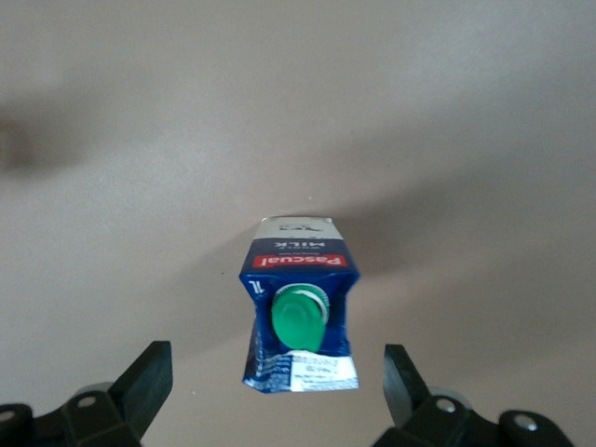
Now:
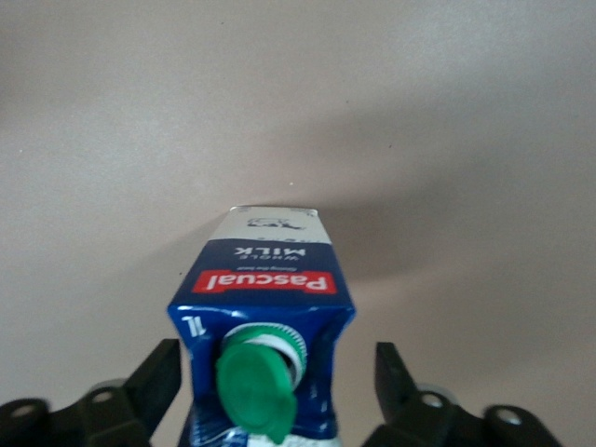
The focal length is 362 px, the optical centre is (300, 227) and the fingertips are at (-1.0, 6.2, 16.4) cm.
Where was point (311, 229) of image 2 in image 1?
[327, 230]
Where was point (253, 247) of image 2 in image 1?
[287, 242]
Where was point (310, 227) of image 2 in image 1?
[327, 229]
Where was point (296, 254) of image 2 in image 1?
[318, 245]
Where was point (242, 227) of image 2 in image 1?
[276, 230]
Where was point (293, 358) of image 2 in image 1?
[321, 304]
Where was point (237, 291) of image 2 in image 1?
[282, 266]
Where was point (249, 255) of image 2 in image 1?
[285, 247]
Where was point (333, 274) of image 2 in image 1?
[345, 256]
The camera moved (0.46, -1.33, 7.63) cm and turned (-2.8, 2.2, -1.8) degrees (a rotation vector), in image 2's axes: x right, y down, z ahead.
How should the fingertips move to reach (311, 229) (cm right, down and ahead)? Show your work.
Match in image 1: (327, 230)
Lens distortion: small
Without the rotation = (327, 230) rotated by (2.8, -2.2, 1.8) degrees = (313, 213)
Parallax in y = 213 - 229 = -16 px
Pixels from centre = 213 - 227 = -14 px
Depth = (focal length * move down - pixels from centre * move ahead) / parallax = (362 * (-1.33) - (-14) * 7.63) / (-16) = (-481.46 - (-106.82)) / (-16) = -374.64 / (-16) = 23.4 cm
Right of the camera = (x - centre x) * depth / focal length = (311 - 300) * 23.4 / 362 = 0.7 cm
Down from the camera = (y - centre y) * depth / focal length = (229 - 227) * 23.4 / 362 = 0.1 cm
From the fingertips = (right, down, depth) - fingertips = (0.7, 0.1, 23.4) - (-1.0, 6.2, 16.4) = (1.7, -6.1, 7.0) cm
Is that point where the fingertips would close? no
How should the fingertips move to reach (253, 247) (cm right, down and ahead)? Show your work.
Match in image 1: (287, 242)
Lens distortion: small
Without the rotation = (287, 242) rotated by (2.8, -2.2, 1.8) degrees = (273, 224)
Parallax in y = 224 - 247 = -23 px
Pixels from centre = 224 - 227 = -3 px
Depth = (focal length * move down - pixels from centre * move ahead) / parallax = (362 * (-1.33) - (-3) * 7.63) / (-23) = (-481.46 - (-22.89)) / (-23) = -458.57 / (-23) = 19.9 cm
Right of the camera = (x - centre x) * depth / focal length = (253 - 300) * 19.9 / 362 = -2.6 cm
Down from the camera = (y - centre y) * depth / focal length = (247 - 227) * 19.9 / 362 = 1.1 cm
From the fingertips = (right, down, depth) - fingertips = (-2.6, 1.1, 19.9) - (-1.0, 6.2, 16.4) = (-1.6, -5.1, 3.5) cm
Is that point where the fingertips would close? no
